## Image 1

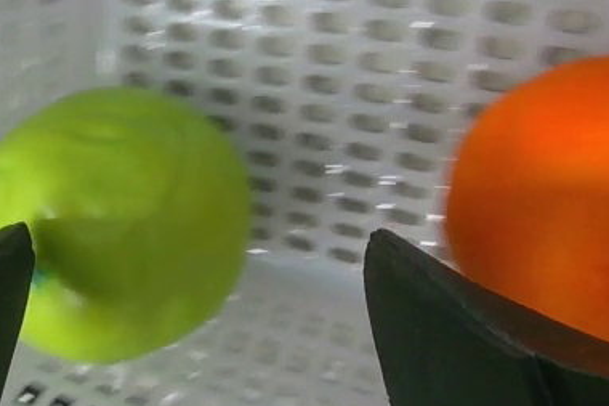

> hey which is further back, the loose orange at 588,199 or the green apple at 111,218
The green apple, it's more distant.
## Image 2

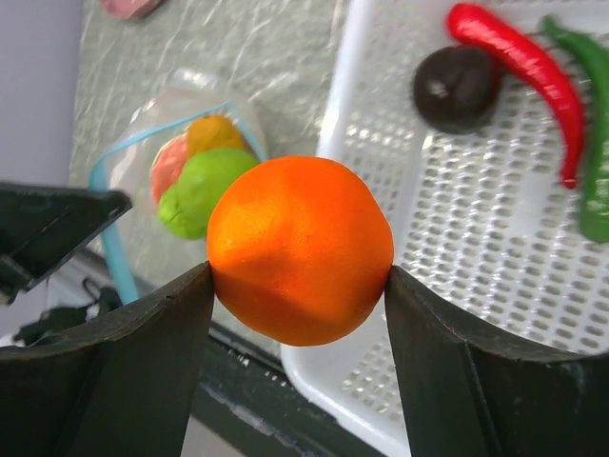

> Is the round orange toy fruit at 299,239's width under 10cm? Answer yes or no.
Yes
